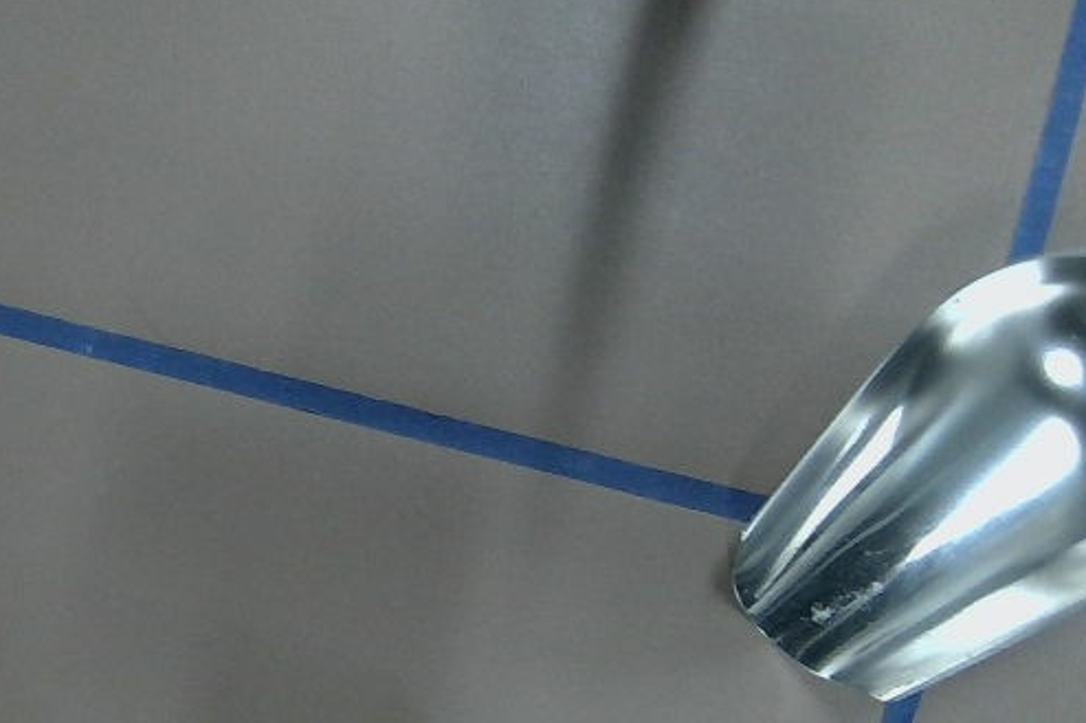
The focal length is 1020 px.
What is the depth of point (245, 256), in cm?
34.1
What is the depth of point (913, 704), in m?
0.328
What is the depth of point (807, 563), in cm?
31.5
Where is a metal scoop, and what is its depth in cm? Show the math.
Position in the image: (959, 510)
Edge pixels: (895, 352), (1035, 626)
Span in the image = sqrt((1035 - 895)^2 + (626 - 352)^2) = 308 px
True span ≈ 9.3 cm
Distance from the camera = focal length * true span / span in the image = 1020 * 9.3 / 308 = 30.8 cm
